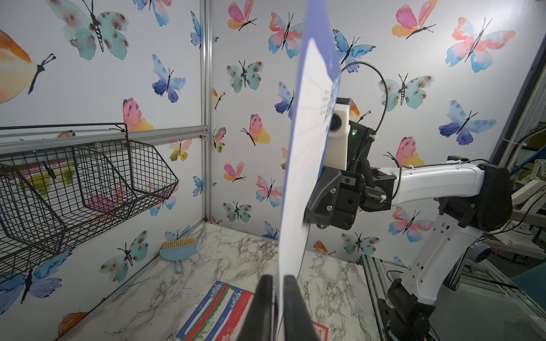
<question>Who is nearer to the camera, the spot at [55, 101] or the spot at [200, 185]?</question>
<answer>The spot at [55, 101]</answer>
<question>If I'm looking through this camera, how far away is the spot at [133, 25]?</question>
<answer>46.5 cm</answer>
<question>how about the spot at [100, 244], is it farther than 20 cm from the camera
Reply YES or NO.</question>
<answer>YES</answer>
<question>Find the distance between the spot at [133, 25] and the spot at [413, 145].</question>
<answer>88.1 cm</answer>
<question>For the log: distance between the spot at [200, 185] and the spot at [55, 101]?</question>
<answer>54.8 cm</answer>
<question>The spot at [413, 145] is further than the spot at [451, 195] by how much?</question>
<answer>31.3 cm</answer>
